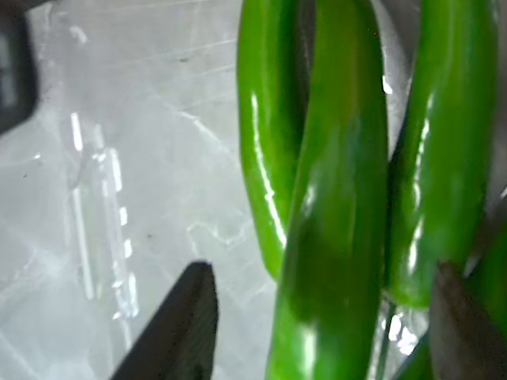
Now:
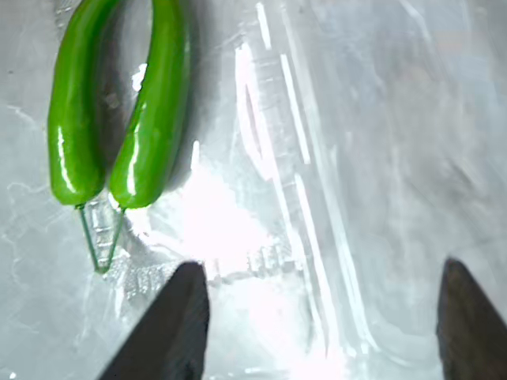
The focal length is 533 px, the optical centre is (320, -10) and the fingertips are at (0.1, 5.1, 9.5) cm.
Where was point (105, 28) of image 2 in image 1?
out of view
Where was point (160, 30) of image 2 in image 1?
out of view
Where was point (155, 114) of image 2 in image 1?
[447, 145]
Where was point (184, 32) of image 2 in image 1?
out of view
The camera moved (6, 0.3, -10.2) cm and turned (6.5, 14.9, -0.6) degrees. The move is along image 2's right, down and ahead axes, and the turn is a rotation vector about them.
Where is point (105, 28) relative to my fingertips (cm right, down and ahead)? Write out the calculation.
In image 1: out of view, so can't triangulate
Estimated depth ≈ 23.2 cm
Right of the camera ≈ -9.4 cm
Down from the camera ≈ 1.5 cm
Offset = (right, down, depth) - fingertips = (-9.4, 1.5, 23.2) - (0.1, 5.1, 9.5) = (-9.5, -3.6, 13.7) cm
Would the fingertips close on that exact spot? no
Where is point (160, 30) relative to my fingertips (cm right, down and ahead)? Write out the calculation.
In image 1: out of view, so can't triangulate
Estimated depth ≈ 21.9 cm
Right of the camera = (x - centre x) × depth / focal length = (160 - 320) × 21.9 / 533 = -6.6 cm
Down from the camera = (y - centre y) × depth / focal length = (30 - (-10)) × 21.9 / 533 = 1.6 cm
Offset = (right, down, depth) - fingertips = (-6.6, 1.6, 21.9) - (0.1, 5.1, 9.5) = (-6.7, -3.5, 12.4) cm
Would the fingertips close on that exact spot? no
